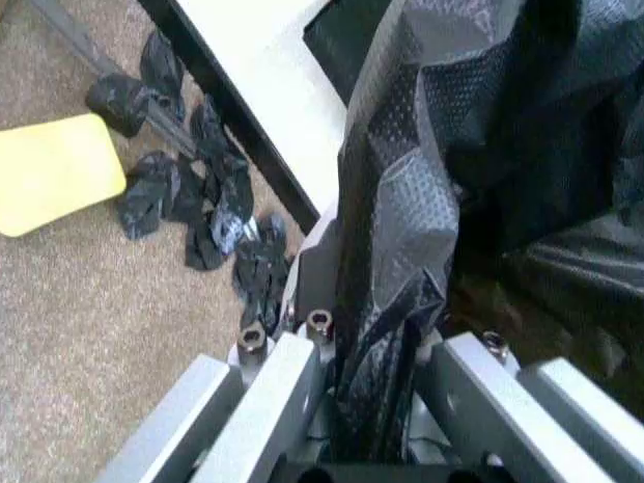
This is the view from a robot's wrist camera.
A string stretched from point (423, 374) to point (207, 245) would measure 16.8 in.
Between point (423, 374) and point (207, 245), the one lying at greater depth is point (207, 245).
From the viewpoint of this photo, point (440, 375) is 3.4 in away.
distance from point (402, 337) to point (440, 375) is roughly 0.6 in
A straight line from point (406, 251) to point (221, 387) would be 1.9 in long.
